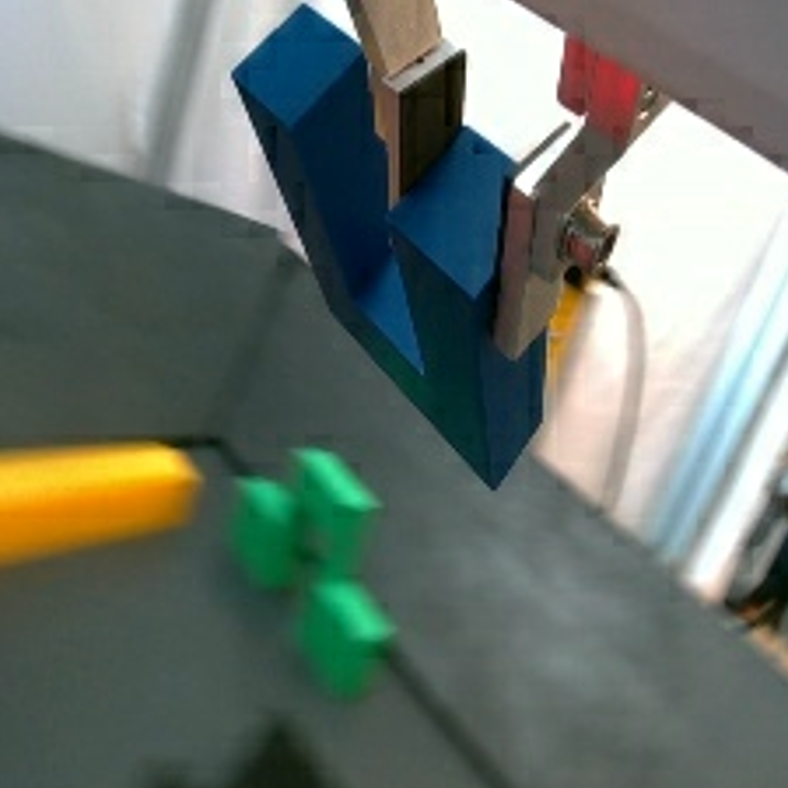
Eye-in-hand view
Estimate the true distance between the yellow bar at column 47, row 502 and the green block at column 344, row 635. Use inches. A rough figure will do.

9 in.

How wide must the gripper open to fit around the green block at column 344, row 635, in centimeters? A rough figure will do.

7 cm.

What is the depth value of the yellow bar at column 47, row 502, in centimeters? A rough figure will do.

37 cm.

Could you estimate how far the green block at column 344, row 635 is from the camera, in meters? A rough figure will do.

0.41 m.

